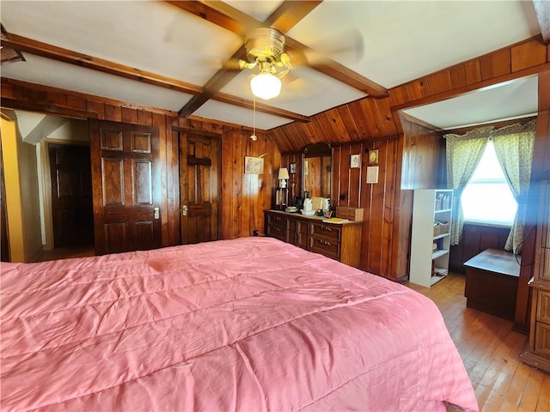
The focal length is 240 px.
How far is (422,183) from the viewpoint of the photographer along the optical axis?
3684 millimetres

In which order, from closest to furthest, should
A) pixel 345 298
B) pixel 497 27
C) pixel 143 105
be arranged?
pixel 345 298 < pixel 497 27 < pixel 143 105

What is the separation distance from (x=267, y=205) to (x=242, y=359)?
4.11 meters

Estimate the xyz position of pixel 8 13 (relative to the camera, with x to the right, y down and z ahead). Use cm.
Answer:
(-178, -129, 157)

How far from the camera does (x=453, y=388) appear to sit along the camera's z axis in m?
1.18

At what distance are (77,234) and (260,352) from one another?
5762mm

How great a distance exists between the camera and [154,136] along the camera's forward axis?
3305 millimetres

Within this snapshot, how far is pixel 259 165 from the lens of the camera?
462 centimetres

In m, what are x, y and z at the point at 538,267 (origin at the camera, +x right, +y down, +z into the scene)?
(2.01, 0.47, 1.80)

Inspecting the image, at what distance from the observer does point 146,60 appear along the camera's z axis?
84.4 inches

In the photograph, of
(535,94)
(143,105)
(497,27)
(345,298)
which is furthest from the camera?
(143,105)

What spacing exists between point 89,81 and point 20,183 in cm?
206

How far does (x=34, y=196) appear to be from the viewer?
421 cm

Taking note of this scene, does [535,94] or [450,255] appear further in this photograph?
[450,255]

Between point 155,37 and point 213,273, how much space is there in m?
1.82

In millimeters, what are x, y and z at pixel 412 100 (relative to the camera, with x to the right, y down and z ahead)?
(1505, -1156, 2584)

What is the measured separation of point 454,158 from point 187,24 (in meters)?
4.16

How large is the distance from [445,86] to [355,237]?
2.10 meters

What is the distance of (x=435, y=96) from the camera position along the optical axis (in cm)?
241

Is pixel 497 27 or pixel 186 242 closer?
pixel 497 27

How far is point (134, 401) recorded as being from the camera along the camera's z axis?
2.03 ft

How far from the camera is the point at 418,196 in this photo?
10.9 ft

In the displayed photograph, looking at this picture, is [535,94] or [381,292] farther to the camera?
[535,94]
